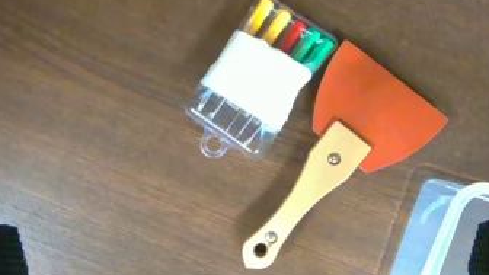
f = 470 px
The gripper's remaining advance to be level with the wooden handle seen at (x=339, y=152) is 23 cm.
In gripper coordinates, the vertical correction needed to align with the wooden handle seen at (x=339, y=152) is 13 cm down.
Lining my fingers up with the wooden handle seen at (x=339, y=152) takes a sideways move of 7 cm to the right.
